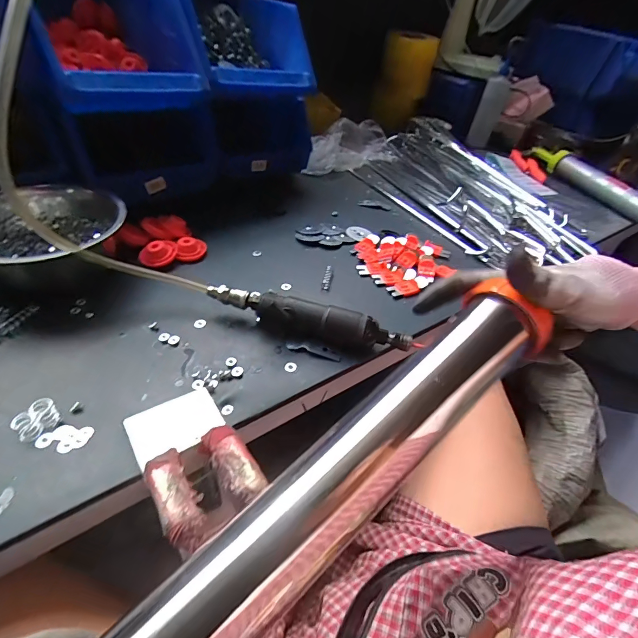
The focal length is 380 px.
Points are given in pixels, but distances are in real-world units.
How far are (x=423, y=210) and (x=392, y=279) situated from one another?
25.9cm

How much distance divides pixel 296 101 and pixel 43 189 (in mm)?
448

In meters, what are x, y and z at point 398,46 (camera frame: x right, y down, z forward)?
(0.208, -0.708, 0.986)

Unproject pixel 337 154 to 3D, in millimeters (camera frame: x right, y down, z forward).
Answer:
(42, -373, 858)

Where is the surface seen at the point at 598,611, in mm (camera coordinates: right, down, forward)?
(134, 140, 182)

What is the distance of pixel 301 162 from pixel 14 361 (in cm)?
59.3

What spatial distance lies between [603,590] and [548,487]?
0.446 meters

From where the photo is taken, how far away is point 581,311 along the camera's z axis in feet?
0.841

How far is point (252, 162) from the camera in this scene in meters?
0.678

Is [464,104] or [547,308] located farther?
[464,104]

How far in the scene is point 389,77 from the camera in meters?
1.054

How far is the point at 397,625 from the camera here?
0.273 m

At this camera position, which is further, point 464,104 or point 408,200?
point 464,104

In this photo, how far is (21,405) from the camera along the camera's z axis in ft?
1.095

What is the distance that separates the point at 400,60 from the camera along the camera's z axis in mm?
1007

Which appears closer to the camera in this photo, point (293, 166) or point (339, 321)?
point (339, 321)

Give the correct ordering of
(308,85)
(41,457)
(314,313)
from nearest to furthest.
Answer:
(41,457)
(314,313)
(308,85)

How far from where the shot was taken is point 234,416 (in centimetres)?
35.8

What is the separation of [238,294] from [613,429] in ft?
3.908

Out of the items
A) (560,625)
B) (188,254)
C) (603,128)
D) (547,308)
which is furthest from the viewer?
(603,128)

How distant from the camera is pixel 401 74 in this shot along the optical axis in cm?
104.5

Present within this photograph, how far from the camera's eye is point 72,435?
320 mm

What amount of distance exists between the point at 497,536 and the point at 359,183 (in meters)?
0.674
